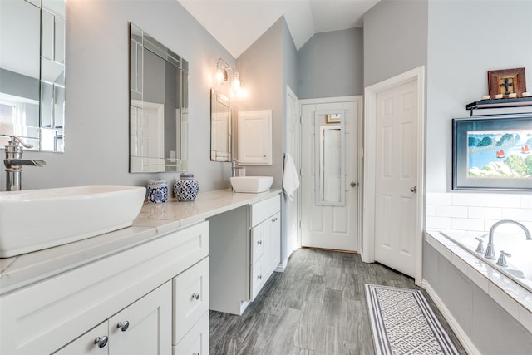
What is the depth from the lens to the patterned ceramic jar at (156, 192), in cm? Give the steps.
Opposite edges: (157, 179), (157, 203)
Real size across the view ≈ 13.9 cm
Size in pixels = 203 − 179 = 24 px
Focal length ≈ 260 px
Depth = focal length × real size / size in pixels = 260 × 13.9 / 24 = 150.6 cm
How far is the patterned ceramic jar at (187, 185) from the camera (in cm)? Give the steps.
Opposite edges: (185, 172), (185, 201)
Real size across the view ≈ 18.5 cm
Size in pixels = 201 − 172 = 29 px
Depth = focal length × real size / size in pixels = 260 × 18.5 / 29 = 165.9 cm
